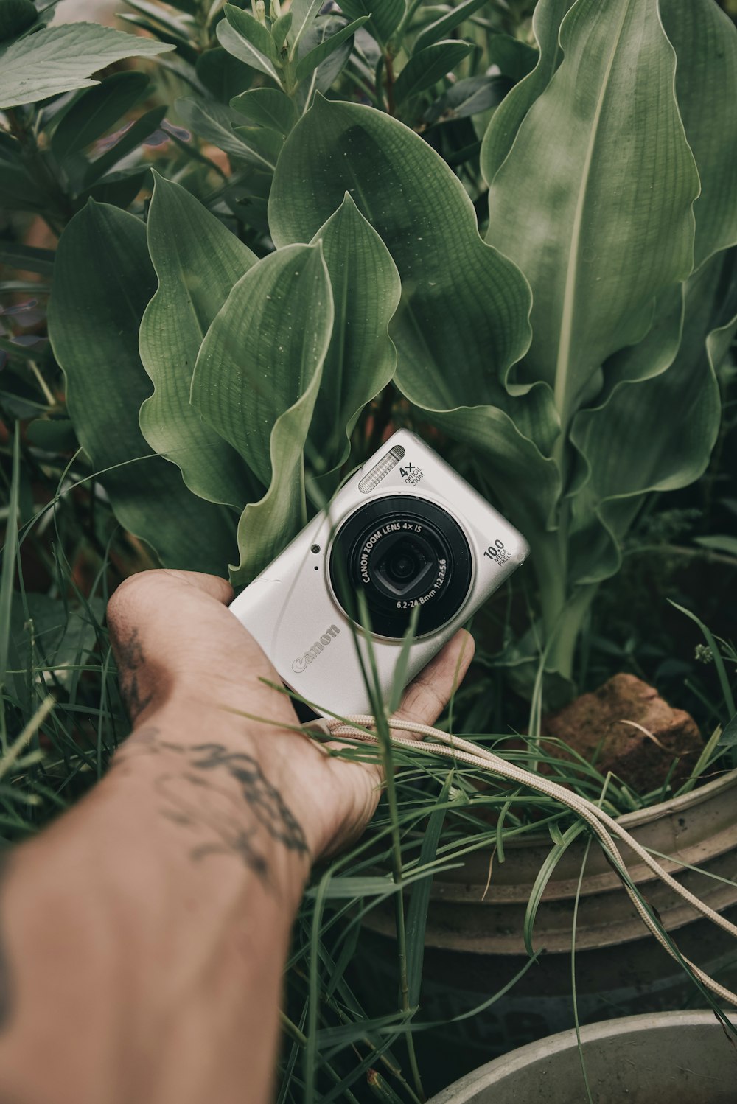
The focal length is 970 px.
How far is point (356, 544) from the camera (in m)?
0.304
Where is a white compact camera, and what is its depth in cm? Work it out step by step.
Pixel: (383, 564)
Endpoints: (277, 671), (473, 491)
Size in pixels = sqrt((473 - 277)^2 + (671 - 491)^2) = 266 px
Physical size: about 8.3 cm
Depth = focal length * physical size / size in pixels = 970 * 8.3 / 266 = 30.3 cm
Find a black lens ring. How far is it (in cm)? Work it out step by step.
Pixel: (379, 529)
Endpoints: (337, 533), (466, 595)
Size in pixels = sqrt((466 - 337)^2 + (595 - 533)^2) = 143 px
Physical size: about 4.5 cm
Depth = focal length * physical size / size in pixels = 970 * 4.5 / 143 = 30.5 cm
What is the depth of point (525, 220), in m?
0.309
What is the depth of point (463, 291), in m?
0.305
